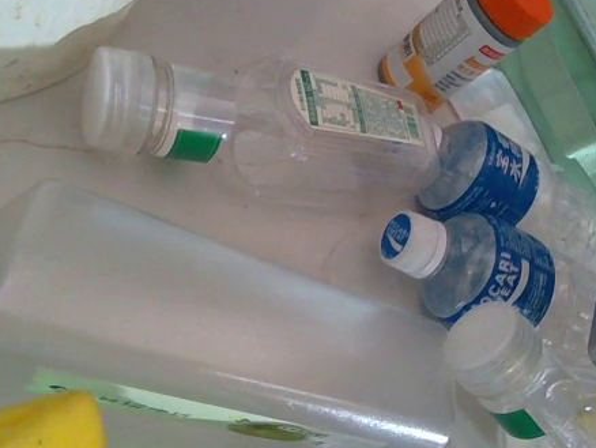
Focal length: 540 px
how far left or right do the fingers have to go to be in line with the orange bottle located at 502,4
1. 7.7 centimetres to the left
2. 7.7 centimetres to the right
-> 2. 7.7 centimetres to the right
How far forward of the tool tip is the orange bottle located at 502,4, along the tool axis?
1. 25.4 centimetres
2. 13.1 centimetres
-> 1. 25.4 centimetres
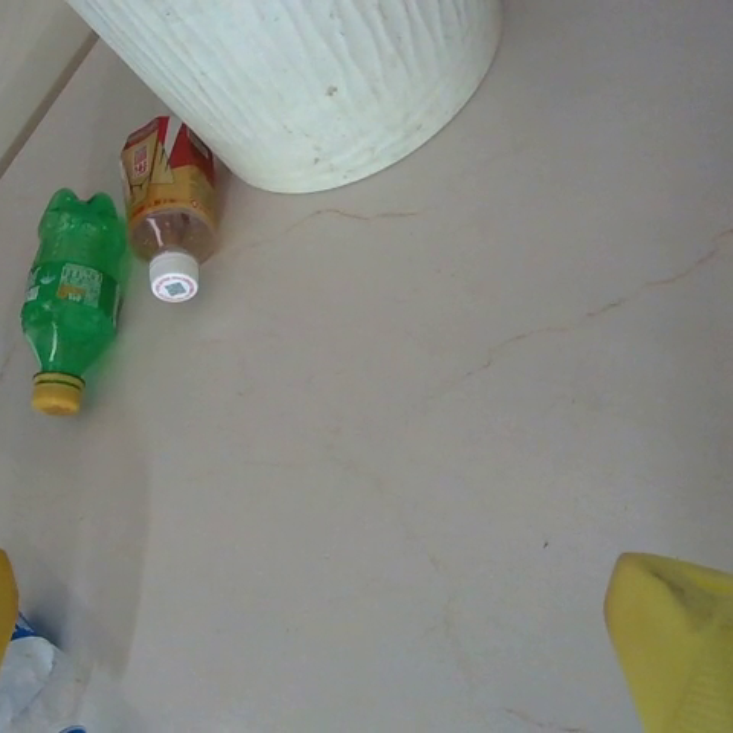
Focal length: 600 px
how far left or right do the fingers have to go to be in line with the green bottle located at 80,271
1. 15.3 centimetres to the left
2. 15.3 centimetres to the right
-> 1. 15.3 centimetres to the left
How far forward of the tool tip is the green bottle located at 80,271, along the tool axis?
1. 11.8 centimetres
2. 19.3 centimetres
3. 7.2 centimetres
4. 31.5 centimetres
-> 4. 31.5 centimetres
